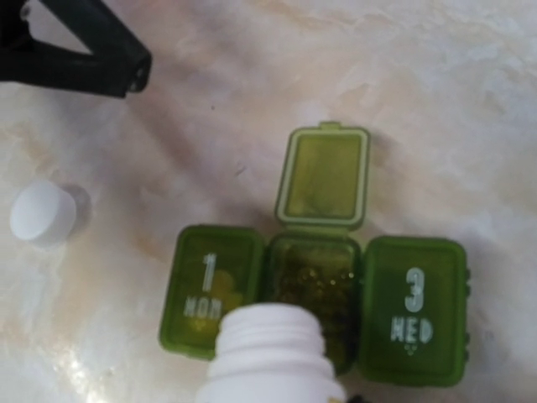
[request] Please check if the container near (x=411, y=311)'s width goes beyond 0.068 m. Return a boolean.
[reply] false
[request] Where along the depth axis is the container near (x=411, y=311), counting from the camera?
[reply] 10.9 cm
